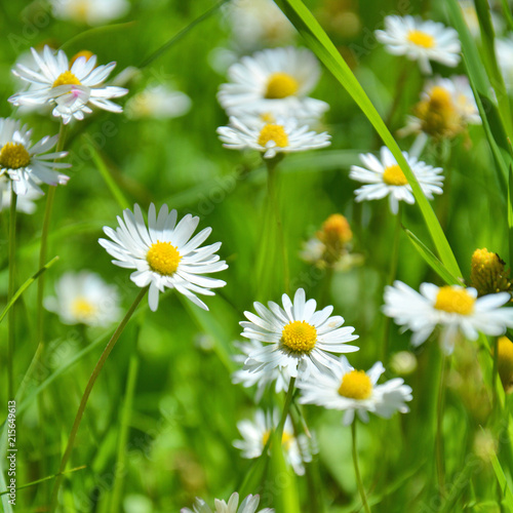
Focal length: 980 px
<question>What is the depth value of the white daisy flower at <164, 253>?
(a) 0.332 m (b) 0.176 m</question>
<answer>b</answer>
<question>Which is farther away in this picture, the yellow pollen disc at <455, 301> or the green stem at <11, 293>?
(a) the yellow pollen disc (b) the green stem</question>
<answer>b</answer>
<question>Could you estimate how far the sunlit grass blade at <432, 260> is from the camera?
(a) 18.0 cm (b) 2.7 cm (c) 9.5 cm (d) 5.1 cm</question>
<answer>a</answer>
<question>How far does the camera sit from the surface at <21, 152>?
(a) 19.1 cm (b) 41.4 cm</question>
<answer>a</answer>
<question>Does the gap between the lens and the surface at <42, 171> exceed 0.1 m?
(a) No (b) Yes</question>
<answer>b</answer>
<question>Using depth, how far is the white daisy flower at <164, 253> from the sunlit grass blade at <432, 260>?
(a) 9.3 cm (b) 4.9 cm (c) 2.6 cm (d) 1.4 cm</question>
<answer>b</answer>
